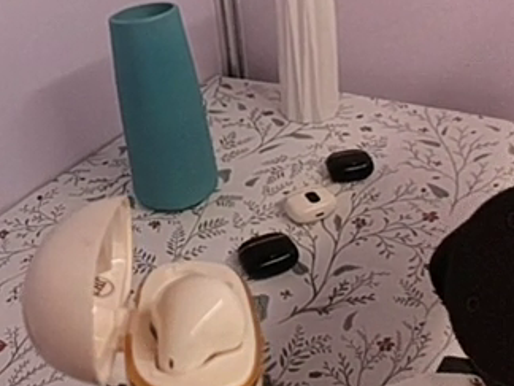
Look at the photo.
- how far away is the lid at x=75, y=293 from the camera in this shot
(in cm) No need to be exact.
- The camera is 7 cm from the lid at x=75, y=293.
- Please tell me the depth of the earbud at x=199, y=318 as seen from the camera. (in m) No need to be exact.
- I'd estimate 0.08 m.
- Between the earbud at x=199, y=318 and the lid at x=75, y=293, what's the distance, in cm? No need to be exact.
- 2 cm or so.
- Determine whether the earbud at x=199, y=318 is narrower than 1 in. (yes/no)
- Yes
